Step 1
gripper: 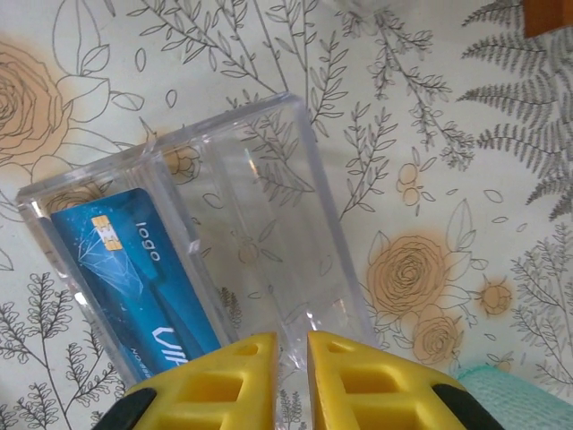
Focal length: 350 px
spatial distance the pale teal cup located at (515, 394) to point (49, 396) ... 7.7 in.
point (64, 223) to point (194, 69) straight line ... 2.7 in.
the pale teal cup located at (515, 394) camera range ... 6.2 in.
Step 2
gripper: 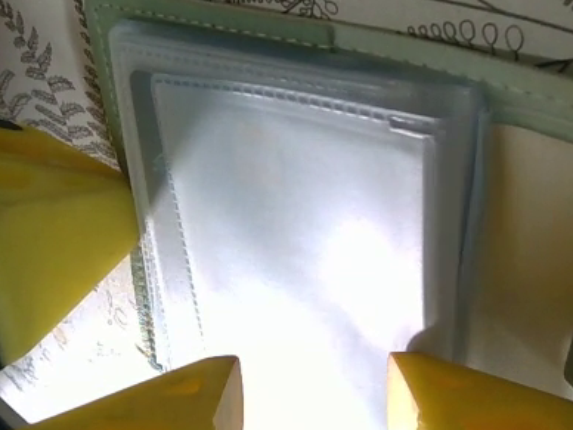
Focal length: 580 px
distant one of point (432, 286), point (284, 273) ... Point (284, 273).
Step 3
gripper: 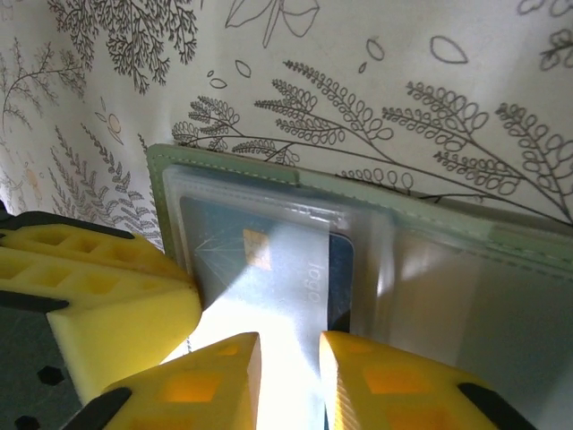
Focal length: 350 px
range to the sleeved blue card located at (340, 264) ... 3.4 in.
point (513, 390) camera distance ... 2.9 in.
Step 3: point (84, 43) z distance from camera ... 4.9 in.
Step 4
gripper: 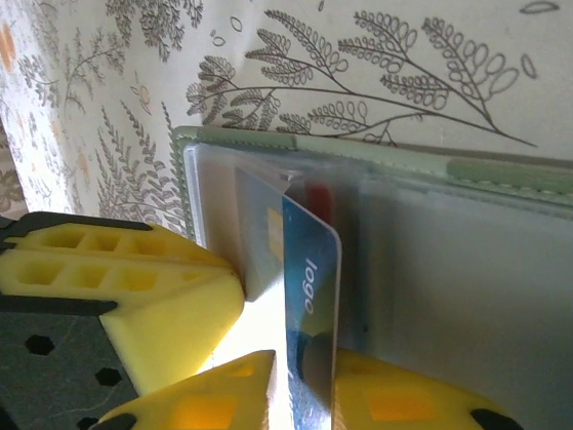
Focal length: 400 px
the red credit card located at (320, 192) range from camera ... 3.5 in.
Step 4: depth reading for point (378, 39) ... 3.1 in.
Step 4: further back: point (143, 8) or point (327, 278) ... Point (143, 8).
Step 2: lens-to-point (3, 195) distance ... 4.3 in.
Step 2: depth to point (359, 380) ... 4.5 in.
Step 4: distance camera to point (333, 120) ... 3.6 in.
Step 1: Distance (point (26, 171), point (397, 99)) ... 5.6 in.
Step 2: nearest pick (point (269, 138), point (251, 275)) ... Point (269, 138).
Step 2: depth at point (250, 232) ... 4.4 in.
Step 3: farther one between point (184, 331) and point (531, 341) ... Point (184, 331).
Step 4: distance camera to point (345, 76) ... 3.4 in.
